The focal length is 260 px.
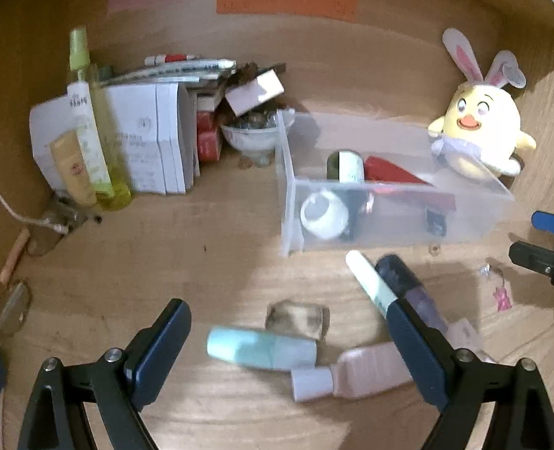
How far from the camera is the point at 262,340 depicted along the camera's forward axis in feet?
0.49

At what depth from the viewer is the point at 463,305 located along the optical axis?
180mm

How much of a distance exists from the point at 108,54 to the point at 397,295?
19.38 inches

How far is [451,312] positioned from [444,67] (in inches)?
16.80

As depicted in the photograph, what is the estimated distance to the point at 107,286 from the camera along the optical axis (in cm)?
18.9

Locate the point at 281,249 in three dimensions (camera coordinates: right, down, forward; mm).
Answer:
(4, 22, 230)

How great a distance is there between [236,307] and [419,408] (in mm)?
156

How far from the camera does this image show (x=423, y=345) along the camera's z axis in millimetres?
70

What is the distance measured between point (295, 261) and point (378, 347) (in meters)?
0.10

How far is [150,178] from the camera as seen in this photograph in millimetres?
274

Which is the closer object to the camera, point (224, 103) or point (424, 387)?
point (424, 387)

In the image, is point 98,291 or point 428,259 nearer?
point 98,291

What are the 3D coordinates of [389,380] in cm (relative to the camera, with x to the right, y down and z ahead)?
(7.0, 9.8, 12.8)

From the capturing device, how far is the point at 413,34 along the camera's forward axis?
0.29 meters

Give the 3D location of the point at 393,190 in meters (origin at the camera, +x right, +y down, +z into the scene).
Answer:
(0.089, -0.027, 0.182)

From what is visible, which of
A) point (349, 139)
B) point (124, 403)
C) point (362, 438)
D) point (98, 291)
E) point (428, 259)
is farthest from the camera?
point (349, 139)

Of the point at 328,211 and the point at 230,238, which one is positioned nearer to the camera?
the point at 328,211

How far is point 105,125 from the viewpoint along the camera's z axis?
0.704 ft

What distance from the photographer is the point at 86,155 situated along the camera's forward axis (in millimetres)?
215

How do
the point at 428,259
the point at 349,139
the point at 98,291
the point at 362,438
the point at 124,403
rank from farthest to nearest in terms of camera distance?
the point at 349,139 → the point at 428,259 → the point at 98,291 → the point at 362,438 → the point at 124,403

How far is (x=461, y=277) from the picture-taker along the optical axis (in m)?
0.20

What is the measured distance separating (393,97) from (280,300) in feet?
1.29

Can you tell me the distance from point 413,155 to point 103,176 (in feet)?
1.34
